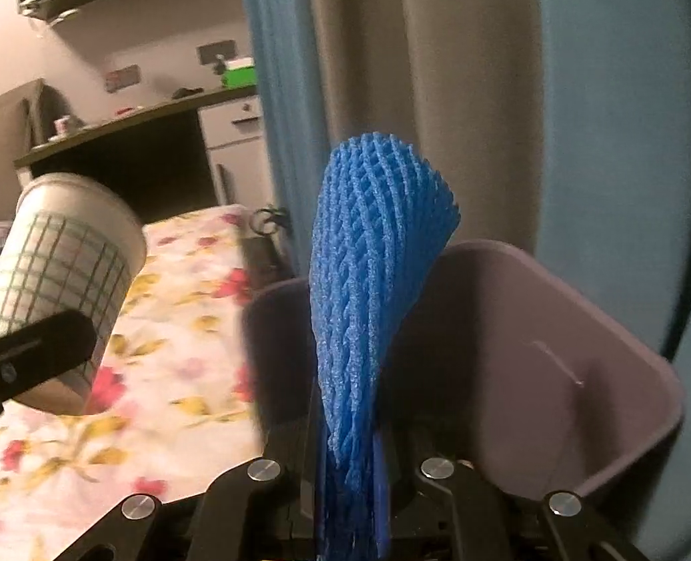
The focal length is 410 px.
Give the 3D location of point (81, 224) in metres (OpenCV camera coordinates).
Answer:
(-0.101, -0.022, 0.134)

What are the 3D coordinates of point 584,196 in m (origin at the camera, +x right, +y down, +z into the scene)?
(0.164, -0.059, 0.246)

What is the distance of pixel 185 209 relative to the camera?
1513 millimetres

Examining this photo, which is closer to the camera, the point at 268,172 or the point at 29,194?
the point at 29,194

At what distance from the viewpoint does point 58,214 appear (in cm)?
12.8

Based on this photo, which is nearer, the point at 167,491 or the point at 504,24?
the point at 167,491

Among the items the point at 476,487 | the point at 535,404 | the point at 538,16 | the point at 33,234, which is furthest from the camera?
the point at 535,404

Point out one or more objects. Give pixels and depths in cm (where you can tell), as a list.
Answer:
- dark desk (137, 149): 136.9 cm
- purple-grey trash bin (603, 369): 24.9 cm
- floral cover (177, 362): 32.1 cm
- blue foam net sleeve (370, 282)

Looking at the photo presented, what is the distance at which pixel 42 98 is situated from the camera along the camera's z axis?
1349 millimetres

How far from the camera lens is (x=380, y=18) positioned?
1.154ft

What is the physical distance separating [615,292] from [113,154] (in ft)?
5.426

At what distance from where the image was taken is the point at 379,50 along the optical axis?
14.62 inches

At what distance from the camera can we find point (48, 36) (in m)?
1.298

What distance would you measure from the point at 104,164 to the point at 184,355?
144.2 centimetres

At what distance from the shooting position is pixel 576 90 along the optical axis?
0.216 m

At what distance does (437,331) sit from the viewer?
37.9 centimetres

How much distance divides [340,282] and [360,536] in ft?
0.206

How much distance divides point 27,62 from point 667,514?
2376mm
